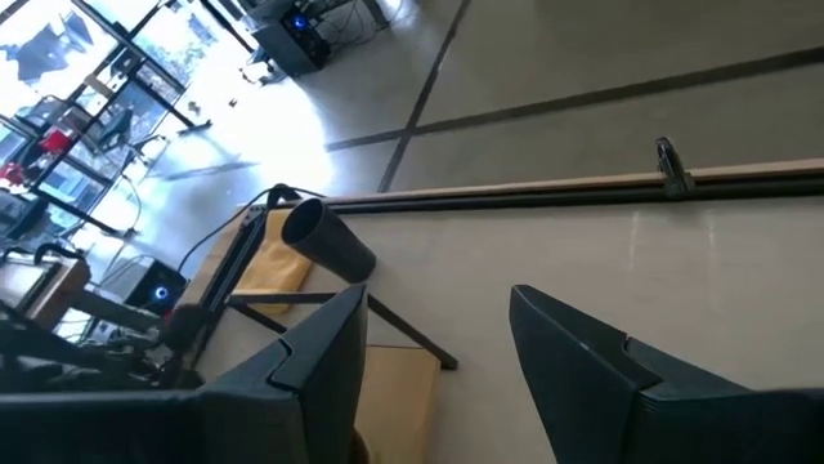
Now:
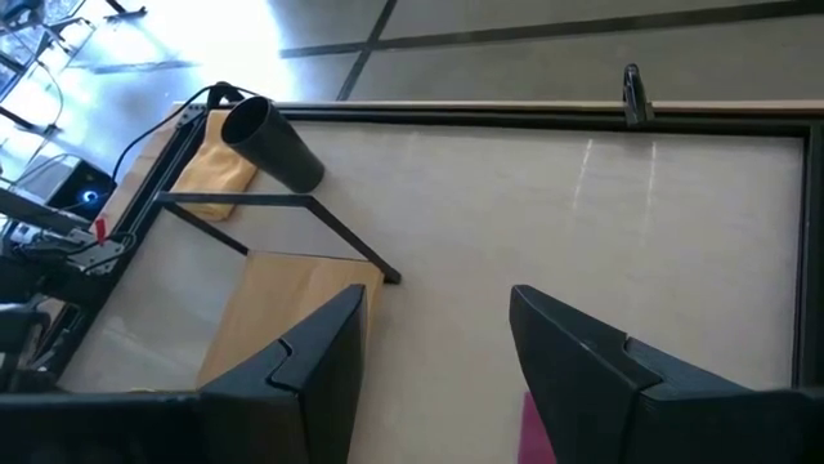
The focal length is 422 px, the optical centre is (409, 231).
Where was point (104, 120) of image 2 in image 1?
[175, 221]
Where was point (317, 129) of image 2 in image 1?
[365, 221]
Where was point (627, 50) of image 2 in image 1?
[666, 112]
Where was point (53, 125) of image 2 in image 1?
[132, 229]
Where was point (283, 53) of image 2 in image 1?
[329, 146]
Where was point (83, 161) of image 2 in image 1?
[156, 261]
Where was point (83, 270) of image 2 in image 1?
[158, 367]
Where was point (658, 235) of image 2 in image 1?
[719, 305]
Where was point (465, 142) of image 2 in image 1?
[508, 223]
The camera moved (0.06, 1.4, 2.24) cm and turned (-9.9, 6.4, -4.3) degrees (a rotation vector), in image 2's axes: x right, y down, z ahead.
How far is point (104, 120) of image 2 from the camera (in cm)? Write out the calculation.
Same point in image 1: (175, 221)
Lens distortion: small
Corrected for the turn = (175, 221) rotated by (9.9, -6.4, 4.3) degrees = (107, 122)
Parallax in x = 107 - 104 = 3 px, too small to triangulate
Depth ~ 320.5 cm
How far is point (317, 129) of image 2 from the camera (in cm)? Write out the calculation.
Same point in image 1: (365, 221)
Lens distortion: small
Corrected for the turn = (365, 221) rotated by (9.9, -6.4, 4.3) degrees = (319, 141)
Parallax in y = 141 - 129 = 12 px
Pixels from centre = 141 - 231 = -90 px
Depth = (focal length * move down - pixels from centre * move ahead) / parallax = (422 * 1.4 - (-90) * 2.24) / 12 = (590.8 - (-201.6)) / 12 = 792.4 / 12 = 66.0 cm
